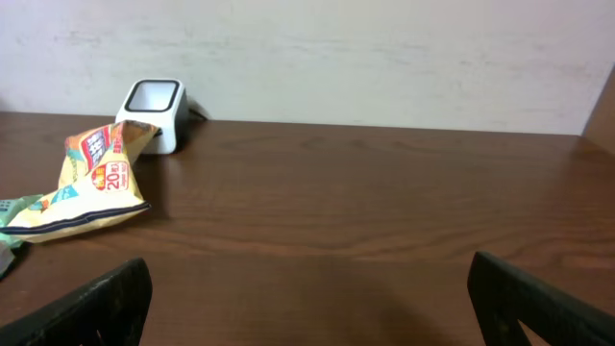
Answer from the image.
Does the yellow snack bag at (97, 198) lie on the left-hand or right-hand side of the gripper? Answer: Going by the photo, left.
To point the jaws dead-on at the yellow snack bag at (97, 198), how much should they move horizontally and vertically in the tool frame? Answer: You'd move 20.5 cm to the left and 7.9 cm down.
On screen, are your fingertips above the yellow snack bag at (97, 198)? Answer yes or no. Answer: No.
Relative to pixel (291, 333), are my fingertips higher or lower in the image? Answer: In the image, the fingertips appear higher than pixel (291, 333).
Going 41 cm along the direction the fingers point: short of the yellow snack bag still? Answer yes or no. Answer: no
